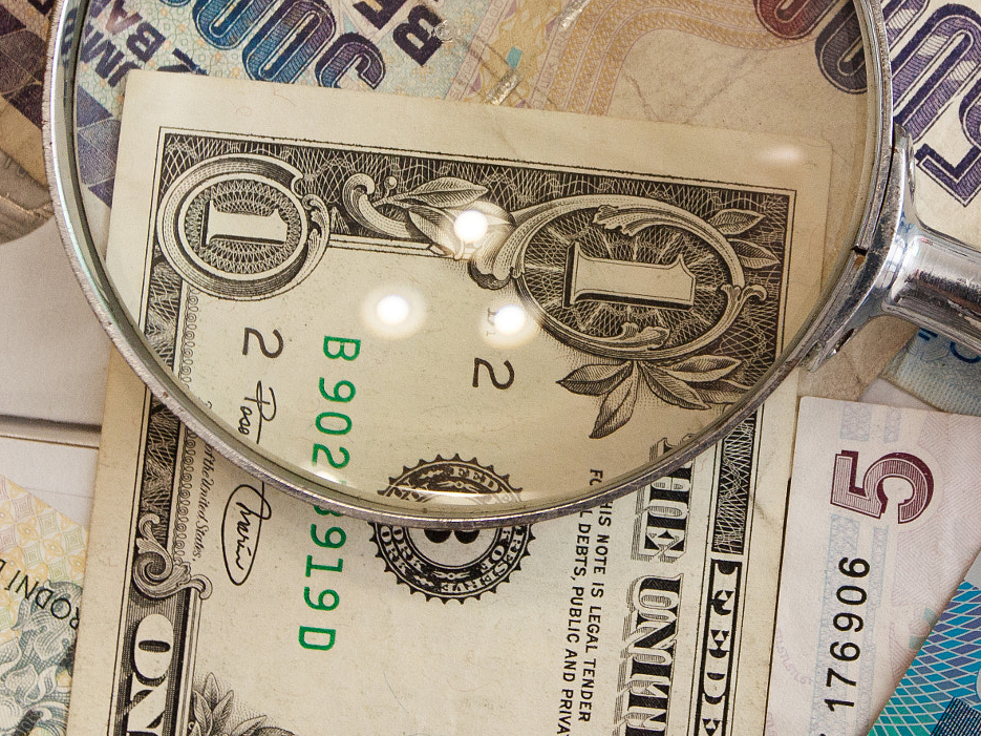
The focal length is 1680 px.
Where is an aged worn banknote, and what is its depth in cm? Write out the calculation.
Location: (457, 278)
Endpoints: (109, 252), (812, 303)
Size in pixels = √((812 − 109)² + (303 − 252)²) = 705 px
Physical size ≈ 6.3 cm
Depth = focal length × physical size / size in pixels = 1680 × 6.3 / 705 = 15.0 cm
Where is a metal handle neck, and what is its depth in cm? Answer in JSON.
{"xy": [958, 285], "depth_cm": 15.4}
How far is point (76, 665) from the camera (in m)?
0.17
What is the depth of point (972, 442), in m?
0.17
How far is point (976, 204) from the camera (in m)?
0.17
